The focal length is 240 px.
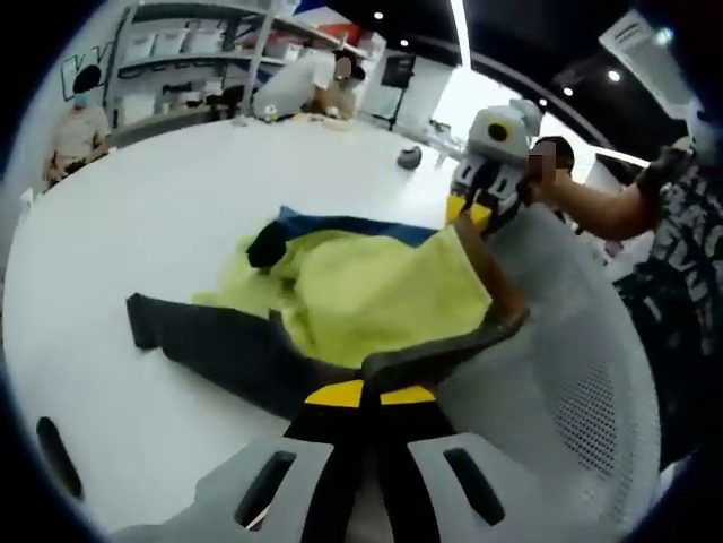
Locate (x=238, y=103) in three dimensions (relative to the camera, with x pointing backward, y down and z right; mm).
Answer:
(-1748, -1734, -1314)

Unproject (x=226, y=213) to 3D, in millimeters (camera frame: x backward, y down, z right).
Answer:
(-379, -110, -259)

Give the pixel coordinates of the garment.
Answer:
(373, 294)

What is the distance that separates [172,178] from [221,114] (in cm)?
206.2

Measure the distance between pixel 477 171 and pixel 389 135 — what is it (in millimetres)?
1699

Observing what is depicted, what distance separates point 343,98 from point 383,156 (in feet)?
4.056

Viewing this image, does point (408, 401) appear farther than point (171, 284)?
No

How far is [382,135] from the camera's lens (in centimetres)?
155.0

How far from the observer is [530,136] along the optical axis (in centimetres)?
19.7

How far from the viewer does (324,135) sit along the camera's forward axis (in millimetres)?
1031

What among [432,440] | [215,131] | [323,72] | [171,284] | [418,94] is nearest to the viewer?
[432,440]

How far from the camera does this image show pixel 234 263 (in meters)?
0.300

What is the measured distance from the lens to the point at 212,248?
309 mm

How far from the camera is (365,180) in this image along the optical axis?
2.253ft

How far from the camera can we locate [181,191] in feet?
1.259

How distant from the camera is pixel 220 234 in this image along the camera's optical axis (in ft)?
1.097

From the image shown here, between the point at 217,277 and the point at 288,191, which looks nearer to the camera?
the point at 217,277

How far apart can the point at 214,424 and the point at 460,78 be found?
572.2cm
